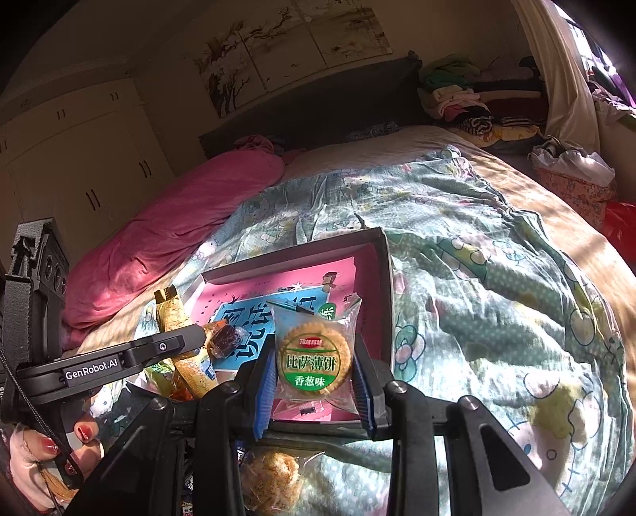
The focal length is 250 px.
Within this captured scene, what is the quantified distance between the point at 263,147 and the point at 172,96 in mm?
2096

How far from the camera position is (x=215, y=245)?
1.967 feet

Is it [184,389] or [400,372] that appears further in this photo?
[184,389]

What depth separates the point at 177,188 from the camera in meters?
0.754

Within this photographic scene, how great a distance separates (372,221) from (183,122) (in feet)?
9.326

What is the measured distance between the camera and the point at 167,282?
540mm

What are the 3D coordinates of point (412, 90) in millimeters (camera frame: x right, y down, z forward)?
(739, -1443, 1355)

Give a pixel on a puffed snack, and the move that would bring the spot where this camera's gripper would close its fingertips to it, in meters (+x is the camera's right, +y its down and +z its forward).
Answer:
(270, 476), offset (-0.030, 0.092, -0.013)

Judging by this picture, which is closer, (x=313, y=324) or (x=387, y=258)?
(x=313, y=324)

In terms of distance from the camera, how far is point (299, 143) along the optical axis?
6.218 feet

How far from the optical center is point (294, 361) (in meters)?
0.103

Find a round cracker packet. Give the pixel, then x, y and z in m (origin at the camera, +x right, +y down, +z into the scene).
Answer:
(314, 359), at (-0.001, 0.035, 0.101)

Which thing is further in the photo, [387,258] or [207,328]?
[207,328]

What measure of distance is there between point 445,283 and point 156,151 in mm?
3242

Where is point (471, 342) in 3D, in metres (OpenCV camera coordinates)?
(0.126, 0.052, 0.163)

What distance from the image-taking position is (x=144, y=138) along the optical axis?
2010 mm

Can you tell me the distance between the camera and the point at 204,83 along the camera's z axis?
5.753 ft

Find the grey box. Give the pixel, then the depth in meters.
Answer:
(388, 278), 0.211 meters

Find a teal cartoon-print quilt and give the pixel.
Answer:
(497,298)

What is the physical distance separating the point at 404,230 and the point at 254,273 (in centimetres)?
22.3

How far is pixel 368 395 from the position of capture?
0.076 m
